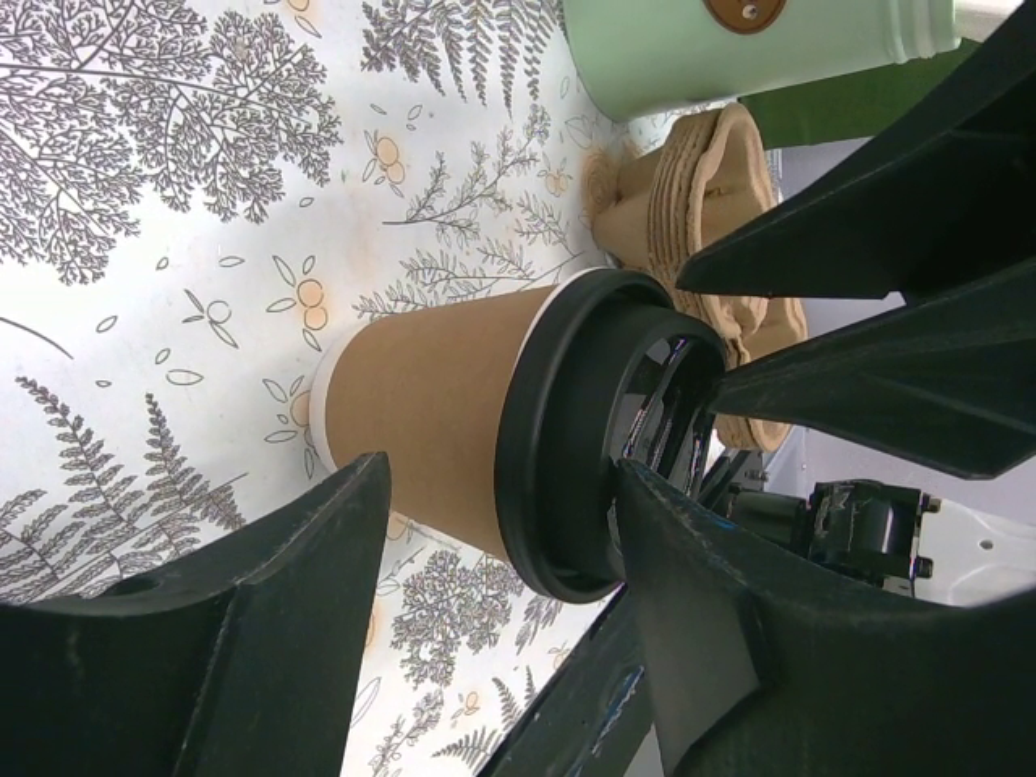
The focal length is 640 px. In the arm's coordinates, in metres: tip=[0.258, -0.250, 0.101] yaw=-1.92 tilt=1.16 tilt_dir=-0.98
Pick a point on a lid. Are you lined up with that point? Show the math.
Lid: at (559, 439)
Going straight down, the gripper lands at: (499, 471)
Error right in the picture ≈ 0.000 m
Error up in the picture ≈ 0.009 m
Picture right, in the arm's axes = (cos(yaw), sin(yaw)) = (cos(-1.92), sin(-1.92)) = (-0.342, -0.940)
Picture up, in the arm's axes = (-sin(yaw), cos(yaw)) = (0.940, -0.342)
Move = error right × picture right + error up × picture up = 0.000 × (-0.342, -0.940) + 0.009 × (0.940, -0.342) = (0.008, -0.003) m
New position = tip + move = (0.258, -0.250) + (0.008, -0.003) = (0.266, -0.253) m
Distance to move = √(0.008² + (-0.003)²) = 0.009 m
Lined up (within 0.02 m)? 0.009 < 0.02, so yes
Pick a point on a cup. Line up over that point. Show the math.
Cup: at (431, 413)
Going straight down, the gripper lands at: (499, 471)
Error right in the picture ≈ -0.003 m
Error up in the picture ≈ 0.013 m
Picture right, in the arm's axes = (cos(yaw), sin(yaw)) = (cos(-1.92), sin(-1.92)) = (-0.342, -0.940)
Picture up, in the arm's axes = (-sin(yaw), cos(yaw)) = (0.940, -0.342)
Move = error right × picture right + error up × picture up = -0.003 × (-0.342, -0.940) + 0.013 × (0.940, -0.342) = (0.013, -0.002) m
New position = tip + move = (0.258, -0.250) + (0.013, -0.002) = (0.271, -0.252) m
Distance to move = √(0.013² + (-0.002)²) = 0.013 m
Lined up already (within 0.02 m)? 0.013 < 0.02, so yes
